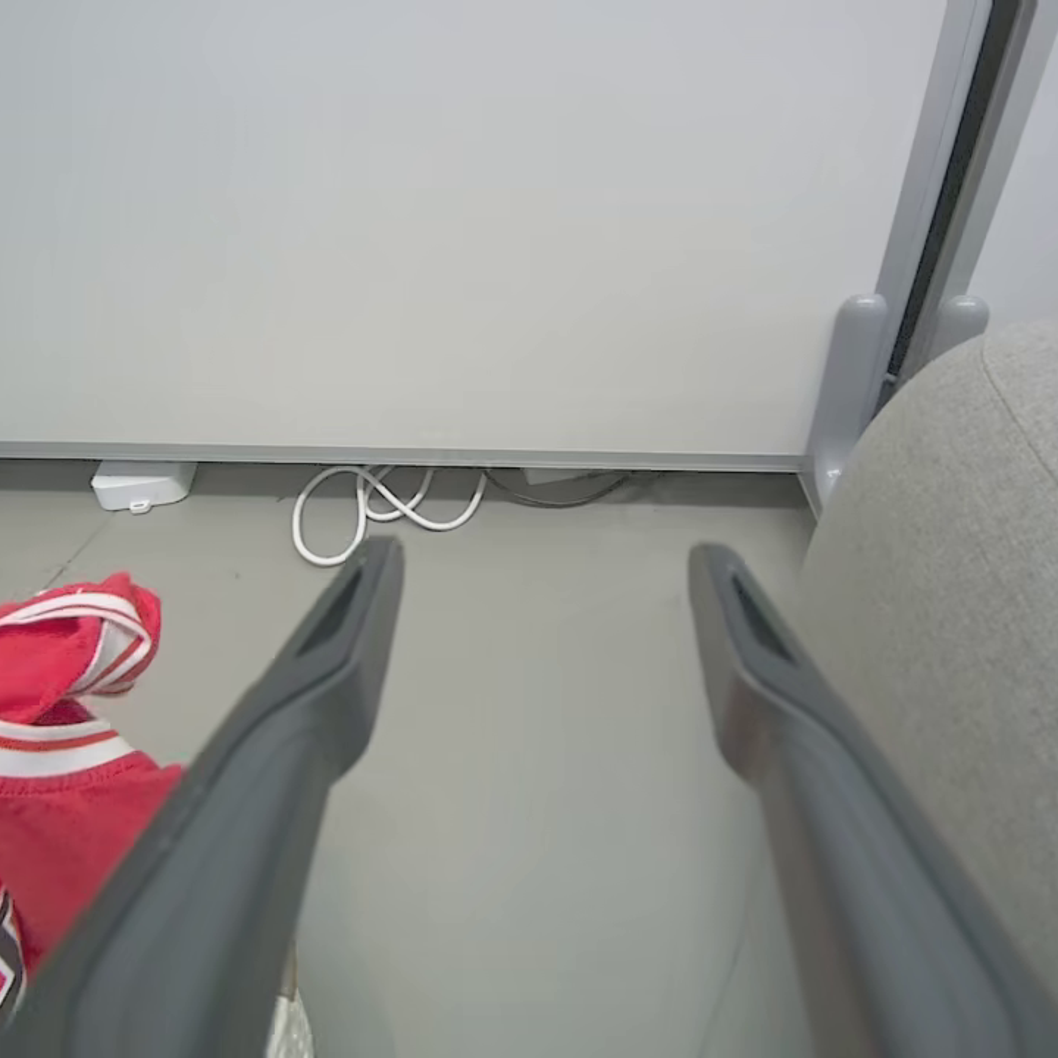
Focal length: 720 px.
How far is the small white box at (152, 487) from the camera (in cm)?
74.2
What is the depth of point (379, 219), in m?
0.57
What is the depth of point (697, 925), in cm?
45.0
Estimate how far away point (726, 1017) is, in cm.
41.0
